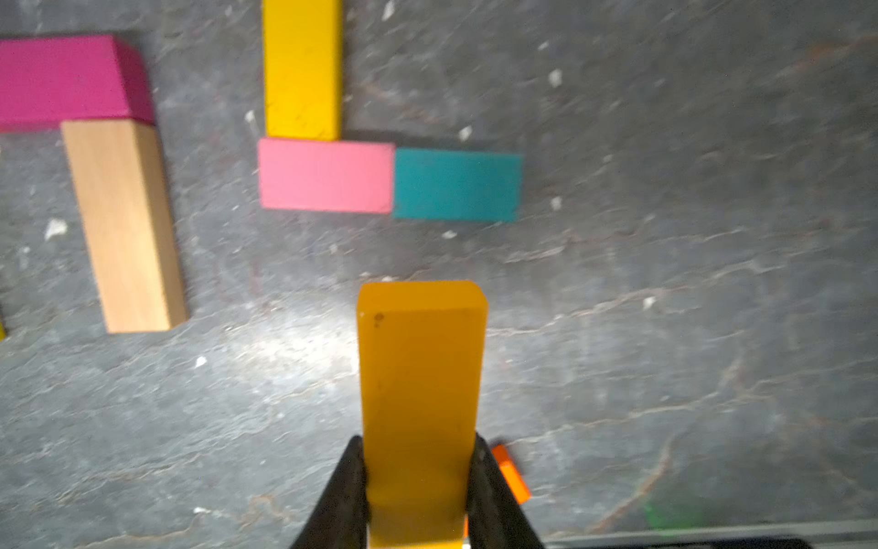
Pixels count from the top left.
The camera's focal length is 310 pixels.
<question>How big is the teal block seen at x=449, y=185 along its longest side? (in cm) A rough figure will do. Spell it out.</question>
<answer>Six centimetres.</answer>
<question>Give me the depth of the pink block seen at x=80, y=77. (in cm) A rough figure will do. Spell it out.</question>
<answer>Thirteen centimetres.</answer>
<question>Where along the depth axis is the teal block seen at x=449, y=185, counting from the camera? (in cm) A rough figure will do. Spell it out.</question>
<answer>Fifteen centimetres.</answer>
